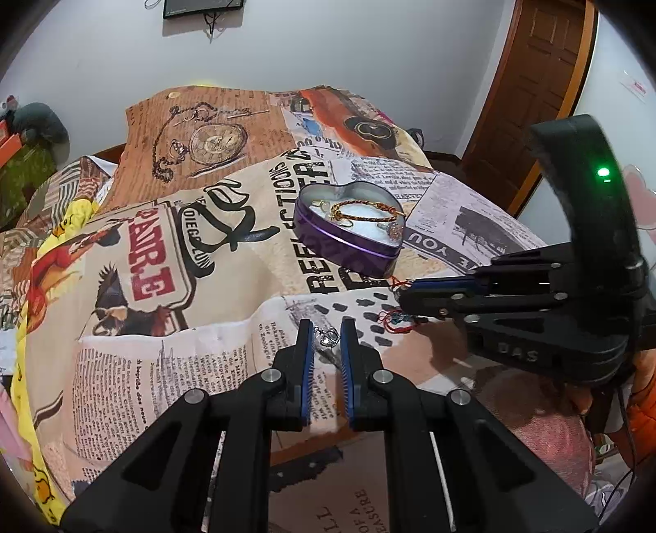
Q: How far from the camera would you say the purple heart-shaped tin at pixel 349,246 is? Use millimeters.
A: Maybe 191 mm.
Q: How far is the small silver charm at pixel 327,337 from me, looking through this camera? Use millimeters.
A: Around 152 mm.
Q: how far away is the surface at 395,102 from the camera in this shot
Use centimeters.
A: Close to 143.6 cm.
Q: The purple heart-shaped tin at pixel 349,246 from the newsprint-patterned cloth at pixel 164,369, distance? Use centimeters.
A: Straight line: 15.8 cm.
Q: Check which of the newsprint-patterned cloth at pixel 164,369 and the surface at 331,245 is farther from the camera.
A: The more distant is the surface at 331,245.
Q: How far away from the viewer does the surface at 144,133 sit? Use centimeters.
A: The surface at 144,133 sits about 39.7 cm away.
